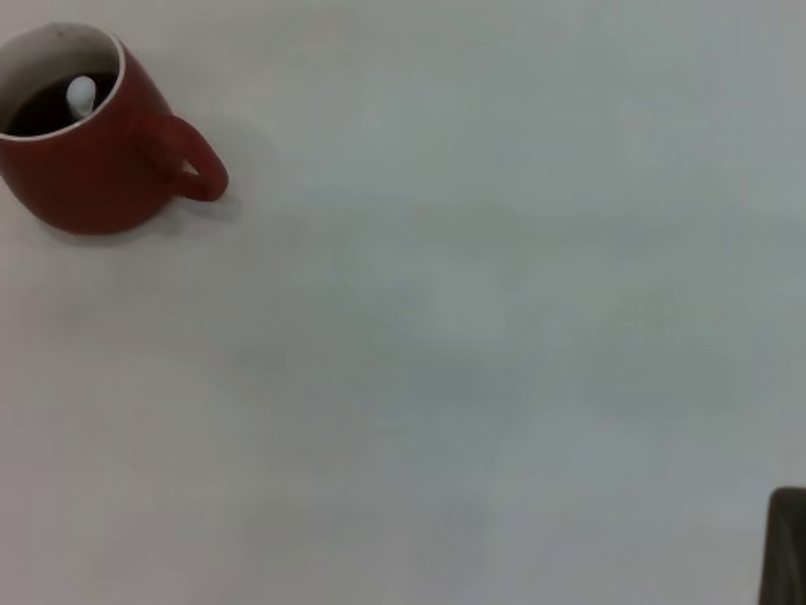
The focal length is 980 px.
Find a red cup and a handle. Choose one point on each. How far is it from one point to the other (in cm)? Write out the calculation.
Red cup: at (99, 175), depth ≈ 52.4 cm
Handle: at (170, 133), depth ≈ 52.4 cm
Difference across the image ≈ 4.4 cm
Depth difference = 52.4 - 52.4 = 0.0 cm
Distance = sqrt(difference across the image^2 + depth difference^2) = sqrt(4.4^2 + 0.0^2) = 4.4 cm
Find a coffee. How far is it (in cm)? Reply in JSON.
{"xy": [44, 113], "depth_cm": 55.2}
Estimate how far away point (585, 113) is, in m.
0.607
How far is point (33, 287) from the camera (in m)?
0.549
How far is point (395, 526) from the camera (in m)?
0.483
